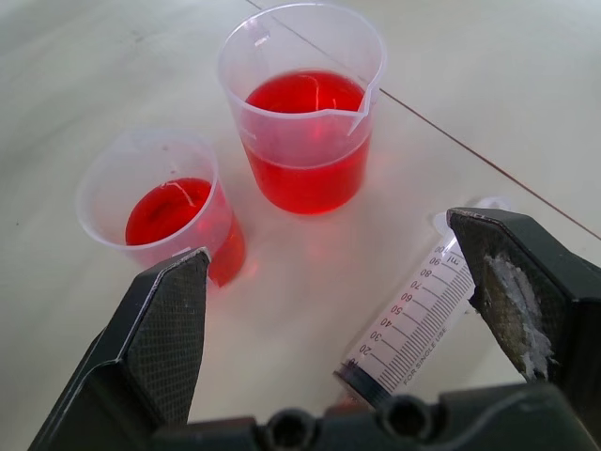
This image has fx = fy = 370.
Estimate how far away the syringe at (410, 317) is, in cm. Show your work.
Physical size ≈ 3.5 cm
Edge pixels: (390, 303), (441, 338)
Apparent size = √((441 − 390)² + (338 − 303)²) = 62 px
Depth = focal length × physical size ÷ apparent size = 370 × 3.5 ÷ 62 = 20.9 cm
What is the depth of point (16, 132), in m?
0.32
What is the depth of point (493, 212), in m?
0.08
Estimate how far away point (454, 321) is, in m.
0.22
